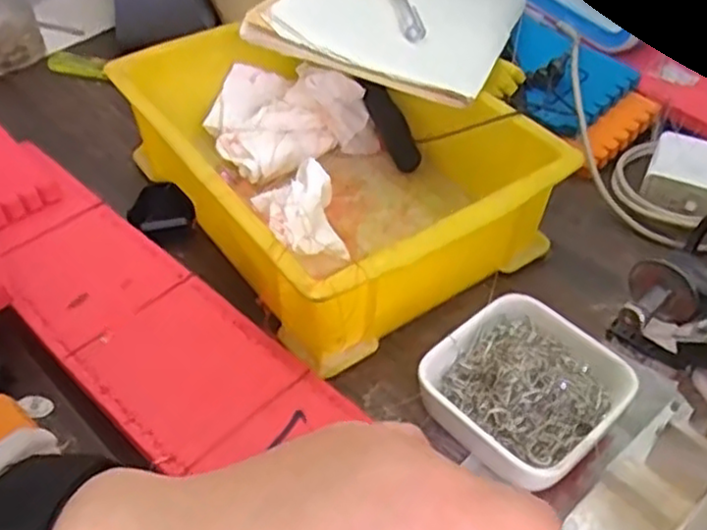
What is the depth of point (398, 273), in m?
0.404
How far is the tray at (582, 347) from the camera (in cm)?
34.4
